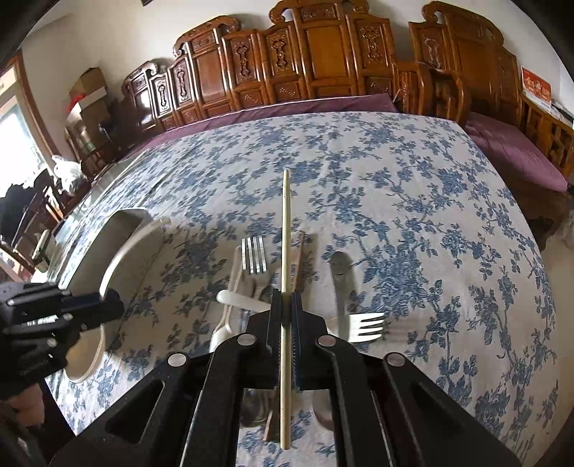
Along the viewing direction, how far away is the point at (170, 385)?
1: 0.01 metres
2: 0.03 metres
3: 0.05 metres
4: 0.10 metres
3: 0.05 metres
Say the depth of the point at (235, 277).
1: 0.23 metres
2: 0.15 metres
1: 0.23 metres
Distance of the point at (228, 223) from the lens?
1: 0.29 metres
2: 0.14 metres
1: 0.29 metres
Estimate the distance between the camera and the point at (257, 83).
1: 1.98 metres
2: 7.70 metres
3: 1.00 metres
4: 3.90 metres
3: 1.00 metres
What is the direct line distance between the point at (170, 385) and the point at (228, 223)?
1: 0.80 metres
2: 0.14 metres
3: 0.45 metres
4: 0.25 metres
4: 0.25 metres
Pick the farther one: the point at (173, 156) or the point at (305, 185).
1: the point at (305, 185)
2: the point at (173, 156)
2: the point at (173, 156)
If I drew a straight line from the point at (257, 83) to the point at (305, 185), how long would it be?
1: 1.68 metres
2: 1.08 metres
2: 1.08 metres
